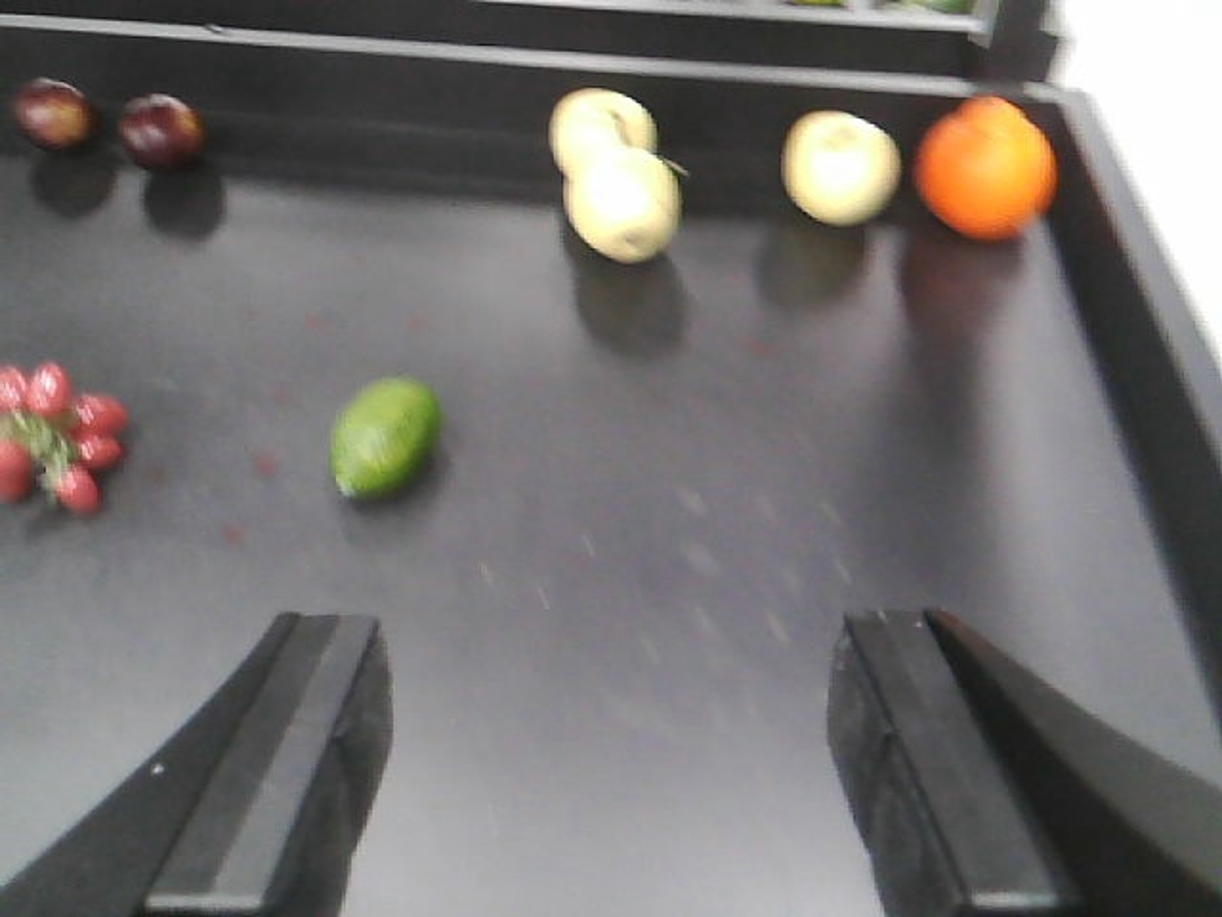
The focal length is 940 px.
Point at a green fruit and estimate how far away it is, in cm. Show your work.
Pixel: (386, 436)
Edge pixels: (353, 499), (413, 379)
Size in pixels = sqrt((413 - 353)^2 + (499 - 379)^2) = 134 px
Physical size: about 8.2 cm
Depth = focal length * physical size / size in pixels = 940 * 8.2 / 134 = 57.5 cm
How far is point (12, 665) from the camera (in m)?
0.490
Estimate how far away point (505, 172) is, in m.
0.834
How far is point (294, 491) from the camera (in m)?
0.574
